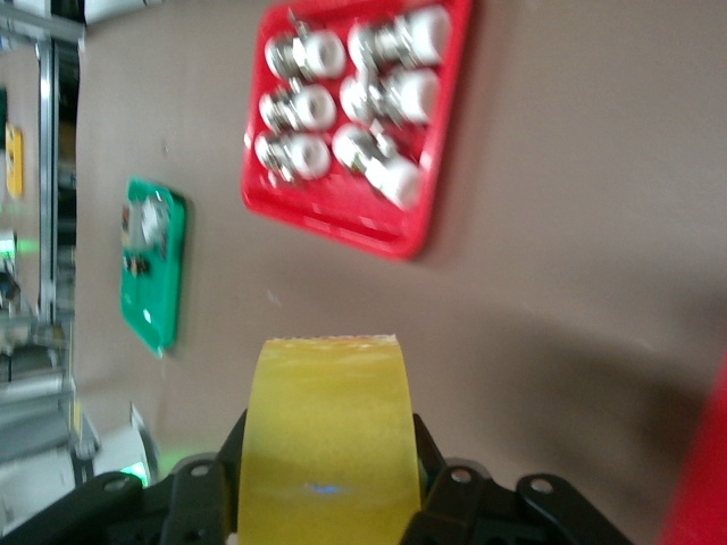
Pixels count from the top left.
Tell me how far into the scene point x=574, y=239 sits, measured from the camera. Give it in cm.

33.7cm

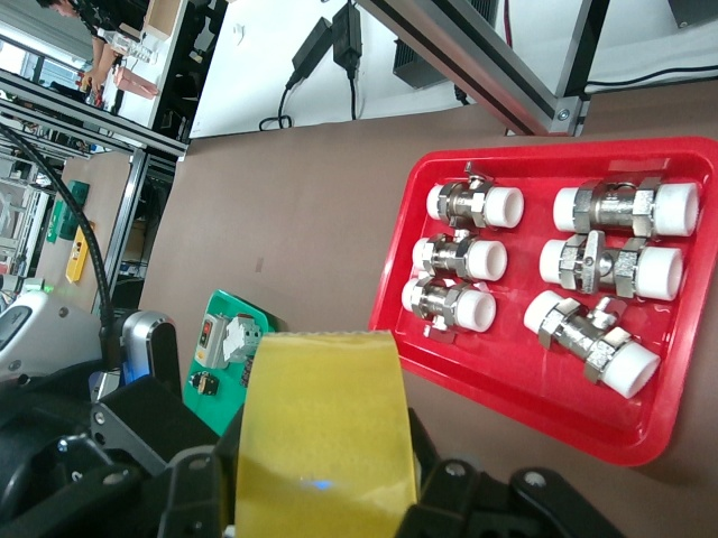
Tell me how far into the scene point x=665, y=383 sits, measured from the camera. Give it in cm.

31.8cm

